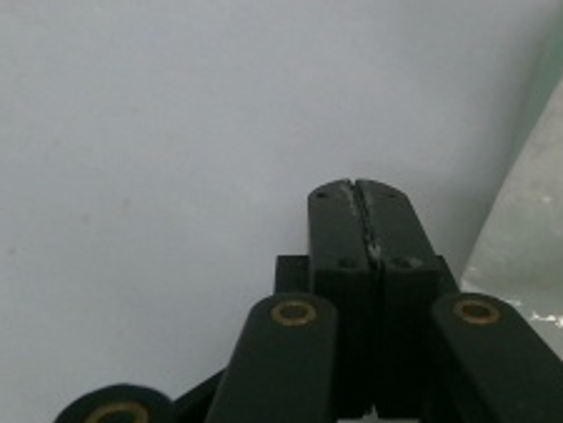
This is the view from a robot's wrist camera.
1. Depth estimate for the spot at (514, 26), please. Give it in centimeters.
About 11.6 centimeters.
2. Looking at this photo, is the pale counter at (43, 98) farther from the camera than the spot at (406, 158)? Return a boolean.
true
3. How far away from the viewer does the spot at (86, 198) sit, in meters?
I'd say 0.126 meters.
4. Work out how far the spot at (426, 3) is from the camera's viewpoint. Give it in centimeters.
It's about 12.2 centimeters away.
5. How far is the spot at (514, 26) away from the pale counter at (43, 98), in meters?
roughly 0.112 meters
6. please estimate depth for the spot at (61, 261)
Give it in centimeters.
Roughly 12.3 centimeters.
